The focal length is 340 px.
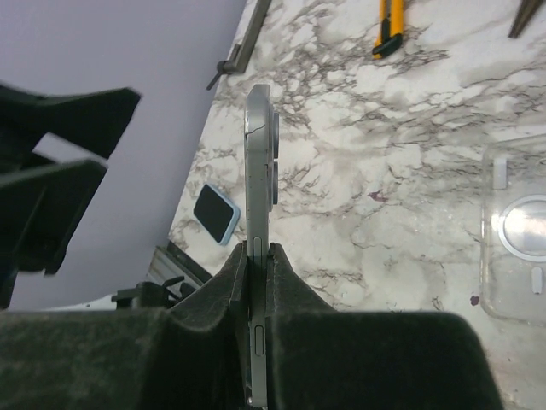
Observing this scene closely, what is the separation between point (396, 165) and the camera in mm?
378

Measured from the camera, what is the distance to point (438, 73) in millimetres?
366

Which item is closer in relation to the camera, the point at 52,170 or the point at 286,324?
the point at 286,324

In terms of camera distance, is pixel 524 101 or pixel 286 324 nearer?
pixel 286 324

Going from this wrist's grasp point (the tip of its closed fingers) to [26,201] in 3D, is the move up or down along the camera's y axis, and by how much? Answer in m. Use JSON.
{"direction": "up", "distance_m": 0.023}

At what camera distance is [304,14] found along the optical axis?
23.24 inches

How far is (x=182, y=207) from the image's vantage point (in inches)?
30.35

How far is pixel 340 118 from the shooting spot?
0.461 m

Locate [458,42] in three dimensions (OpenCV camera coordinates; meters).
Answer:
(0.197, -0.178, 0.357)

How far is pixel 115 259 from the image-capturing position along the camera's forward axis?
0.773m

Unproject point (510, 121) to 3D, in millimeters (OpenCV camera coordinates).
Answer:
(213, -78, 300)

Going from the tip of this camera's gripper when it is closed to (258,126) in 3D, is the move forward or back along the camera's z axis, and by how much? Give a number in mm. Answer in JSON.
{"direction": "back", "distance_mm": 41}

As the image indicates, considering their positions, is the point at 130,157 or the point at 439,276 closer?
the point at 439,276

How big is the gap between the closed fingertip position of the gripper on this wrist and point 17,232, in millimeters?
160

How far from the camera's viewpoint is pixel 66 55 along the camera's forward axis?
63.9 cm

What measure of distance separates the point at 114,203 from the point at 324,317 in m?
0.801

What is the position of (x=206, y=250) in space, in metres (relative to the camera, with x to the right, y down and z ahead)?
(-0.134, 0.083, 0.646)

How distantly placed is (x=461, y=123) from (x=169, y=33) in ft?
2.168

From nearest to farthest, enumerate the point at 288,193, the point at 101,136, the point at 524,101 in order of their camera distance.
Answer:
1. the point at 101,136
2. the point at 524,101
3. the point at 288,193

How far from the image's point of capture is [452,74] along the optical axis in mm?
353

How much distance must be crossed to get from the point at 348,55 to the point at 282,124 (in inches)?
5.75

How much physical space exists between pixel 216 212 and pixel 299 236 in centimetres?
21.7

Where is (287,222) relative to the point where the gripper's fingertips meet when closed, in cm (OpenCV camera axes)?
(2.4, 0.3, 34.2)

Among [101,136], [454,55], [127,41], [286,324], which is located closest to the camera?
[286,324]

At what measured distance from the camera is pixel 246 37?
27.13 inches

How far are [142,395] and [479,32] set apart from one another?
0.430 m

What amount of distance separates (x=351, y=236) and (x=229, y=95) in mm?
472
